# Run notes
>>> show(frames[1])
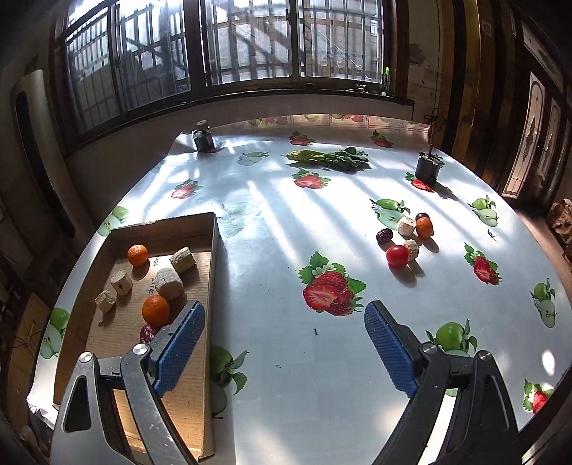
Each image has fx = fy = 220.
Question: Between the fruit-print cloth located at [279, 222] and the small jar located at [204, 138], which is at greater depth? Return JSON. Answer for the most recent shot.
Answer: {"answer": "small jar"}

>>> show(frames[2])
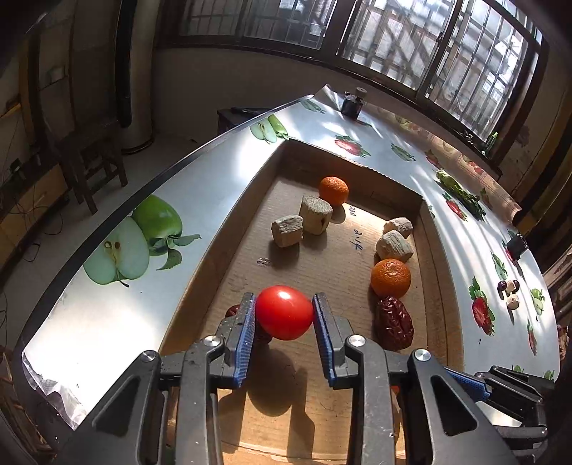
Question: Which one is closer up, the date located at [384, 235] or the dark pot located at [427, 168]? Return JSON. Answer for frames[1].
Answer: {"answer": "date"}

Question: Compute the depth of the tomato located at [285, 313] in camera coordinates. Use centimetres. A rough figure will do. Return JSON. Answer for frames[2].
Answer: {"answer_cm": 10}

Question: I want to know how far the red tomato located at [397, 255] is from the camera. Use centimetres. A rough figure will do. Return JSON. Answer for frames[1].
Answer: {"answer_cm": 25}

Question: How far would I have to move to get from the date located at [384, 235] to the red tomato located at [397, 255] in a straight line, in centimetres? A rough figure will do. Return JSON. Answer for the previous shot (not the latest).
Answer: {"answer_cm": 4}

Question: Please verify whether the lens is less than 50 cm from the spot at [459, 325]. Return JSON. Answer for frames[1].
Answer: {"answer": true}

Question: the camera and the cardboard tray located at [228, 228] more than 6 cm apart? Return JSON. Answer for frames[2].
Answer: {"answer": true}

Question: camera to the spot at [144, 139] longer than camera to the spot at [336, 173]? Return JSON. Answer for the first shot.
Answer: {"answer": true}

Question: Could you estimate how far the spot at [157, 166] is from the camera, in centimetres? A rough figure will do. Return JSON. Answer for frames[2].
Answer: {"answer_cm": 134}

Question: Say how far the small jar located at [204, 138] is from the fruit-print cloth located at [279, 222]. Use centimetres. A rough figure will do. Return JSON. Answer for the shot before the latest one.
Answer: {"answer_cm": 45}

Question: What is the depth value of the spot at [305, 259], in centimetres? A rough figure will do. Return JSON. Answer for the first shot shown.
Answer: {"answer_cm": 28}

